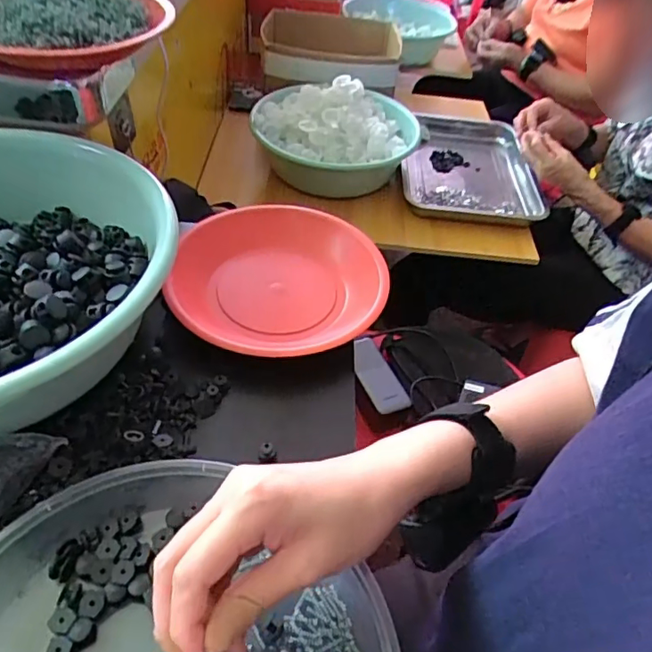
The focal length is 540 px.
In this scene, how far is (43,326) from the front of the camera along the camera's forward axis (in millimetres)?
329

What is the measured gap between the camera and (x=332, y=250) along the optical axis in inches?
20.37

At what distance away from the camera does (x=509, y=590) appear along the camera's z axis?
9.69 inches

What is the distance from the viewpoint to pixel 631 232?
3.230 feet

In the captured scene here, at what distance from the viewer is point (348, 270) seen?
1.669ft

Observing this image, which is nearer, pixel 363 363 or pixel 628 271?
pixel 363 363

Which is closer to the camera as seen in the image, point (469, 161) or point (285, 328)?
point (285, 328)

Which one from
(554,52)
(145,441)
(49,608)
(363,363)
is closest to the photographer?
(49,608)

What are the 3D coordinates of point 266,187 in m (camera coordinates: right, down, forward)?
(-0.119, -0.278, 1.082)

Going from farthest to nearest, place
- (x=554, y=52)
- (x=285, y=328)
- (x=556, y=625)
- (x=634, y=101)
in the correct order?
(x=554, y=52)
(x=634, y=101)
(x=285, y=328)
(x=556, y=625)

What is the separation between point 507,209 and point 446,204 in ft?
0.389

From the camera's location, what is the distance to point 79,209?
19.48 inches

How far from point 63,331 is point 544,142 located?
3.145 ft

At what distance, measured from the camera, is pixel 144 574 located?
312 millimetres

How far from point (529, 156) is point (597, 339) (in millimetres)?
722

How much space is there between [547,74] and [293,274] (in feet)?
4.917

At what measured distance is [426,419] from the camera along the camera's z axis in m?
0.337

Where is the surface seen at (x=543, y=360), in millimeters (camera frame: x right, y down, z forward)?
(516, 81, 1277)

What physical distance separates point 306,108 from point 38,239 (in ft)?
2.146

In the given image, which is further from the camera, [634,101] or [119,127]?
[634,101]

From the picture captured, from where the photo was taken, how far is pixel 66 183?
0.485 metres

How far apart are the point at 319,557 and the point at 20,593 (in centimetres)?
19.1

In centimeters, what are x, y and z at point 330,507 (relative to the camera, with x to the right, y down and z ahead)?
(0.2, 8.4, 24.9)
